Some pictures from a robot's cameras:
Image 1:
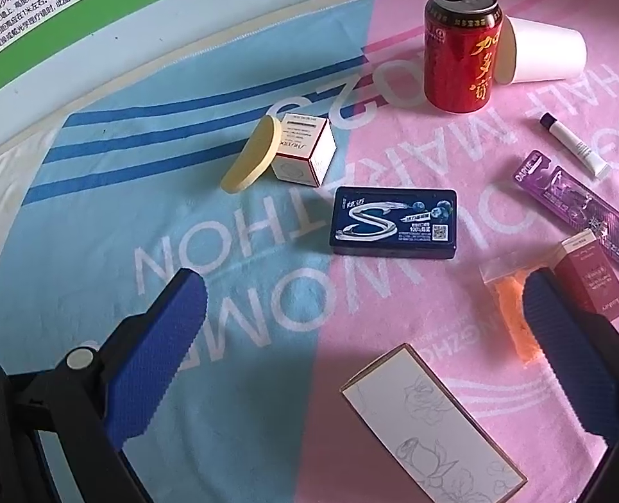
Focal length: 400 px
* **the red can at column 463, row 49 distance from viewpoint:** 25.8 centimetres
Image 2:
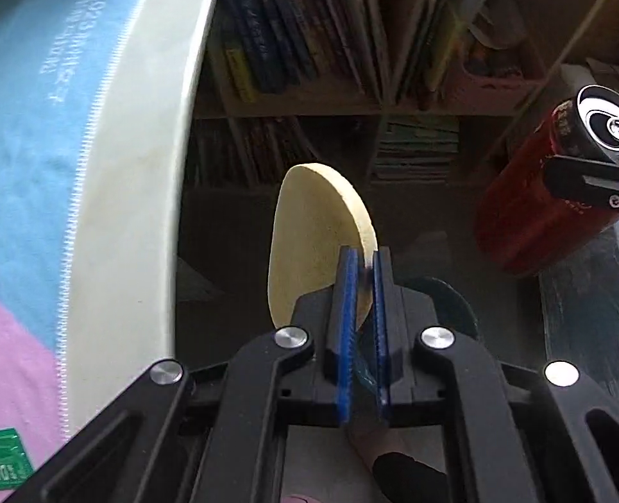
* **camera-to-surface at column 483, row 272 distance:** 100.6 centimetres
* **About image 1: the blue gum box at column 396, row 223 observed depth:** 28.0 centimetres
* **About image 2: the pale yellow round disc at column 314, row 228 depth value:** 14.3 centimetres
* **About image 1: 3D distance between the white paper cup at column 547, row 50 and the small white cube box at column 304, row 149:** 24.3 centimetres
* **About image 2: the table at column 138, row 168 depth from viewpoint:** 24.3 centimetres
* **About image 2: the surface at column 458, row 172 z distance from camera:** 105.5 centimetres
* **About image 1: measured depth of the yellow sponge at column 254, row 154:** 30.7 centimetres
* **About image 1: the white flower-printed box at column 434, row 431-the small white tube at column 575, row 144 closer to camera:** The white flower-printed box
